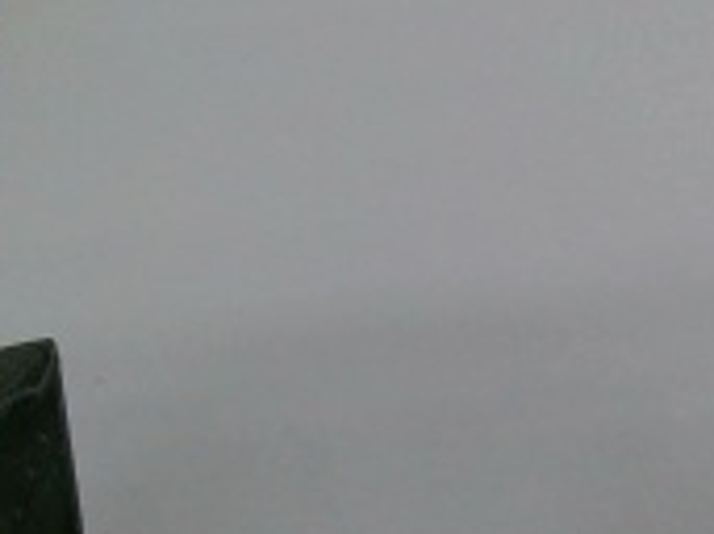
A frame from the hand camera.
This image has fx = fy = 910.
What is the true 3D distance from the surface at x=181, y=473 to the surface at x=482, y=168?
~8.1 cm

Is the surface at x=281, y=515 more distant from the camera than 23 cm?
No

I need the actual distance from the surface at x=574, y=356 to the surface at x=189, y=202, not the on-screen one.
~7.6 cm

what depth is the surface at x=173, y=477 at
~13.2 cm

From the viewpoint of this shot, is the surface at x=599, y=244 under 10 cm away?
No

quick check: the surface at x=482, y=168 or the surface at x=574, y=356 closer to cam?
The surface at x=574, y=356

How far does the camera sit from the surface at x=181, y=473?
~13.2 cm

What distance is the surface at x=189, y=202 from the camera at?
~17.2 cm

